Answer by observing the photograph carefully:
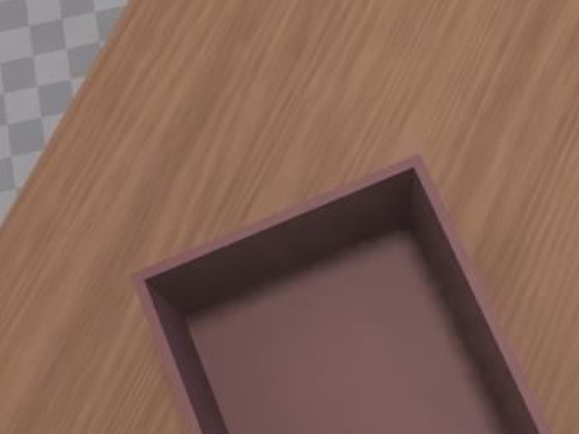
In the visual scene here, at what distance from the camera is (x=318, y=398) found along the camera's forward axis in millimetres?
320

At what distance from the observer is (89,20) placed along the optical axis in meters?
0.381

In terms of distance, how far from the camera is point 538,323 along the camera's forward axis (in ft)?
1.058

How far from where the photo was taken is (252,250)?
29.8 cm

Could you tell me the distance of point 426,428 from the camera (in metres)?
0.313

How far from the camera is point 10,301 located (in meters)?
0.347

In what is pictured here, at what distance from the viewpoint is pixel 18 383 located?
33.7 cm

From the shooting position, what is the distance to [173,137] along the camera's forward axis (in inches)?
14.14
